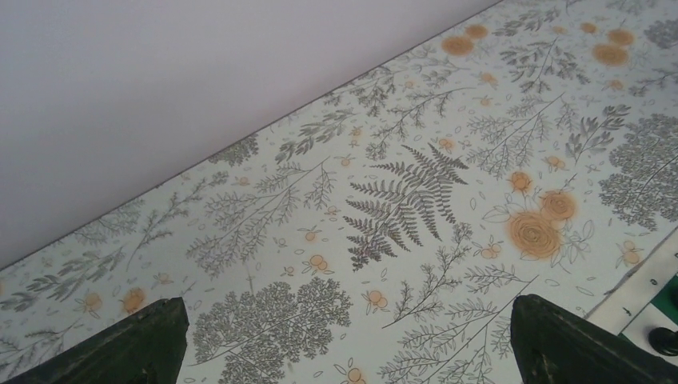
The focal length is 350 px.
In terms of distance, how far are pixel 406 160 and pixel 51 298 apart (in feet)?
1.160

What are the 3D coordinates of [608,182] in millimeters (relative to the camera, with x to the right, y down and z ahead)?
(256, -8, 327)

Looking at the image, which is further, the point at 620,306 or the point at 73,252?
the point at 73,252

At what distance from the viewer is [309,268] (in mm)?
304

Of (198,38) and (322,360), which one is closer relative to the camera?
(322,360)

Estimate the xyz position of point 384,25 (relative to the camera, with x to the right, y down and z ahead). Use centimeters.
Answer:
(5.3, -19.9, 41.4)

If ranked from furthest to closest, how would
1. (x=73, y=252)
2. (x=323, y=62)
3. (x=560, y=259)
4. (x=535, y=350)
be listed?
(x=323, y=62)
(x=73, y=252)
(x=560, y=259)
(x=535, y=350)

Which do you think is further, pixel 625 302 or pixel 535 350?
pixel 625 302

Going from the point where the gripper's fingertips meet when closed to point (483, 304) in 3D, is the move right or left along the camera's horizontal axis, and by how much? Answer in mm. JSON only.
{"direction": "right", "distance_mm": 114}

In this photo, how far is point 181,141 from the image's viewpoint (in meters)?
0.364

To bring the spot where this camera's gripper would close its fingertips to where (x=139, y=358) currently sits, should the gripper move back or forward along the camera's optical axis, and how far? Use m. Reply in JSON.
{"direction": "back", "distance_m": 0.020}

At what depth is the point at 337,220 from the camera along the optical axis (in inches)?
12.89

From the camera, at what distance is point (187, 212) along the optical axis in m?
0.343

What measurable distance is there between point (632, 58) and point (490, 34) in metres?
0.165

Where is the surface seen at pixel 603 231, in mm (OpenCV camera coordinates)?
(233, 36, 303)

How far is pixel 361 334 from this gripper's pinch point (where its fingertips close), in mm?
196

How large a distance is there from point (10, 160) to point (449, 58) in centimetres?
45.7

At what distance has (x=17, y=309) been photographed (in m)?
0.302

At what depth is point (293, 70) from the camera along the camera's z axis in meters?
0.385

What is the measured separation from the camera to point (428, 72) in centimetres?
42.1

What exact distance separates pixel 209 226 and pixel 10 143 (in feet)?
0.544

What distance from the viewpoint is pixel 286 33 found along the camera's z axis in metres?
0.348

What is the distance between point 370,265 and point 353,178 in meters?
0.091

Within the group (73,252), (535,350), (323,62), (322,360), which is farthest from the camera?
(323,62)

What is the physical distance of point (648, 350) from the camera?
0.254 meters

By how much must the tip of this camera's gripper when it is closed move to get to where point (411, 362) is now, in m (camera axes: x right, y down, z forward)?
(0.052, 0.096, 0.165)
